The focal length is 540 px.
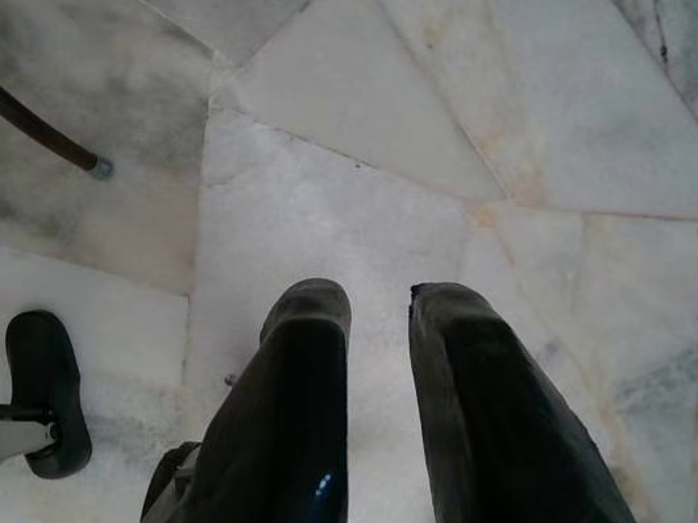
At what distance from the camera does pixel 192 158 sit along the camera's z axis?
0.637 meters

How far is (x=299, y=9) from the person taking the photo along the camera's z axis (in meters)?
0.642

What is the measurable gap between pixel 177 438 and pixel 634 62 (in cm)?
72.9

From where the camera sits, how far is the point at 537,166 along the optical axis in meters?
0.661

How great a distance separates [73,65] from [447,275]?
0.513 metres

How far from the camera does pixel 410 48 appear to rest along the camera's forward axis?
651 millimetres

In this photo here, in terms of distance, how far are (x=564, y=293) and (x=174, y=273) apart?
1.574 feet

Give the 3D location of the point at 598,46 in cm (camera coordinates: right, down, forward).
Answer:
(31.1, -26.7, 66.3)

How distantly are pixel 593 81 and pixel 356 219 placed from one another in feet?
1.127

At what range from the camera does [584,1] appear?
0.661 meters

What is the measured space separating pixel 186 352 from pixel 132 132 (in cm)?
27.1

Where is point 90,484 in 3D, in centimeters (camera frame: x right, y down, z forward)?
(-31.2, 26.8, 63.5)

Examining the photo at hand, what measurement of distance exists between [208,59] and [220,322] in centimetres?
31.5

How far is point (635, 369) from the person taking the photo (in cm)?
67.2

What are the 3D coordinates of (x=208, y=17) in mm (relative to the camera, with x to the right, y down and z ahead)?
(-168, -291, 636)

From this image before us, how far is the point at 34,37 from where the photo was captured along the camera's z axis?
626mm

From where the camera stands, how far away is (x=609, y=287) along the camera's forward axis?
0.668m

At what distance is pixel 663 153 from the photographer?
670 millimetres
